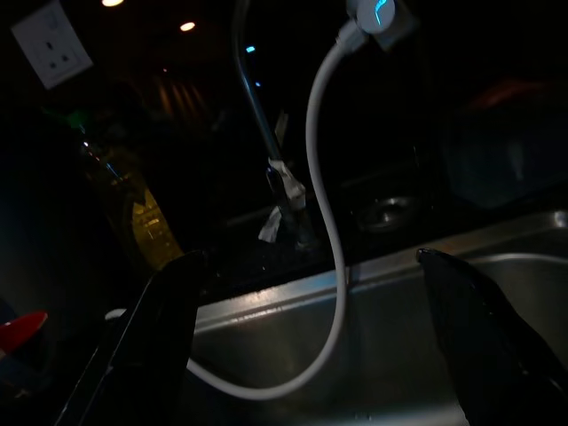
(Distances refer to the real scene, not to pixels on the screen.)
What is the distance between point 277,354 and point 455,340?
1.232 feet

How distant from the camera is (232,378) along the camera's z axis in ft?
1.415

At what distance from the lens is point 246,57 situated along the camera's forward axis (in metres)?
0.377

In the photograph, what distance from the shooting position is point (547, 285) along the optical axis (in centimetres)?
32.9

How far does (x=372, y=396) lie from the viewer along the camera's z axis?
428mm

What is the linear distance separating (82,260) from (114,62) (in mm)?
265

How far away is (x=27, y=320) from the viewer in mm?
397

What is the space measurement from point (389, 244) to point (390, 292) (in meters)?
0.053

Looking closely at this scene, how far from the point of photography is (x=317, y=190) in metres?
0.370

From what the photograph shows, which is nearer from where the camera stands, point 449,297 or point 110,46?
point 449,297

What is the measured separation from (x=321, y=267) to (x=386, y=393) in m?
0.173

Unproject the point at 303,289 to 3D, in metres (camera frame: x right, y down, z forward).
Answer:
(0.021, 0.098, 0.414)

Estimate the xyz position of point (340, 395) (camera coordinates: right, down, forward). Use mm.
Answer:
(68, 233, 432)

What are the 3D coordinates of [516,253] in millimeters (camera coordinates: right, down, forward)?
(226, 47, 344)

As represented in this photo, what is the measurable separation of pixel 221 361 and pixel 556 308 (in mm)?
361

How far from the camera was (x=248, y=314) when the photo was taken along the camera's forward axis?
42.3 centimetres

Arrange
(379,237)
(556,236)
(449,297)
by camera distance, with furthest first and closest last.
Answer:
(379,237), (556,236), (449,297)

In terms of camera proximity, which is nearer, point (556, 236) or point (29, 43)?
point (556, 236)

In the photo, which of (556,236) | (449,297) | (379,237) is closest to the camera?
(449,297)

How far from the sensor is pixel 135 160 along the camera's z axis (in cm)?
44.9

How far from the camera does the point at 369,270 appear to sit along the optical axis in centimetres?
39.8

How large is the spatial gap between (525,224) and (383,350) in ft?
0.666

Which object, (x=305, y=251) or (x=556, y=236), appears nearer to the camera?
(x=556, y=236)
